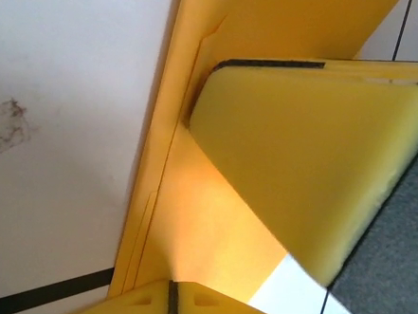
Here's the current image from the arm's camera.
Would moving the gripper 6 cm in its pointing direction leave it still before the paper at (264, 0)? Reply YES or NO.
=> NO
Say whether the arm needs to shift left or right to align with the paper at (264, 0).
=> right
